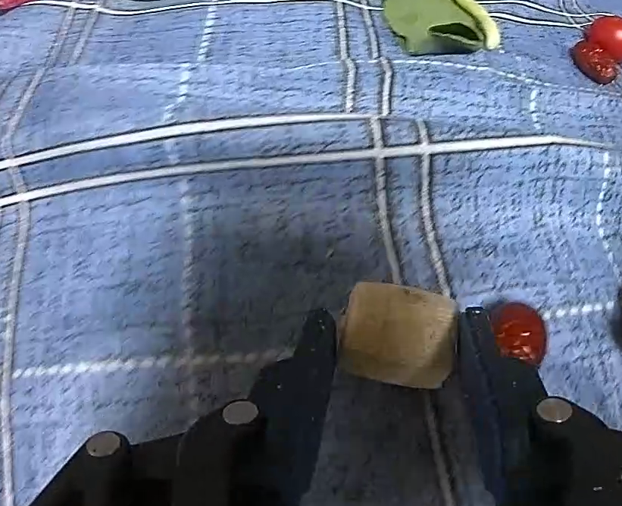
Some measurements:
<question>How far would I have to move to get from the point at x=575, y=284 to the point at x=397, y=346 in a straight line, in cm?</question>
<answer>8.2 cm or so.</answer>
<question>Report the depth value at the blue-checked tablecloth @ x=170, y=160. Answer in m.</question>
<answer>Roughly 0.156 m.</answer>
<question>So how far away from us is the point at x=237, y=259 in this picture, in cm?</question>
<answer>Its depth is about 15.6 cm.</answer>
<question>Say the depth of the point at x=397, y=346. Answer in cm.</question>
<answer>Looks like 11.6 cm.</answer>
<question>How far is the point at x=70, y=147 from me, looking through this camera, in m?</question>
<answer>Around 0.154 m.</answer>
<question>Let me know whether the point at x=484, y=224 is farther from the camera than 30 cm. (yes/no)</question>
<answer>no</answer>
